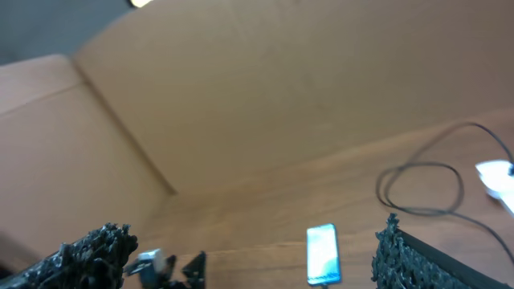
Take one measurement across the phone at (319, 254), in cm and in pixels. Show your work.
Physical span ≈ 7.4 cm
Opposite edges: (307, 256), (337, 253)
Apparent span = √((337 - 307)² + (256 - 253)²) = 30 px
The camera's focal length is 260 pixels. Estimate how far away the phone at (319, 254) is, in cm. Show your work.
Depth = focal length × physical span / apparent span = 260 × 7.4 / 30 = 64.1 cm
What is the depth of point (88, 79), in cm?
115.2
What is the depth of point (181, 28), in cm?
87.2
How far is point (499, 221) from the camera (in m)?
0.50
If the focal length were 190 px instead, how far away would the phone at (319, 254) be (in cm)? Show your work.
Depth = focal length × physical span / apparent span = 190 × 7.4 / 30 = 46.9 cm
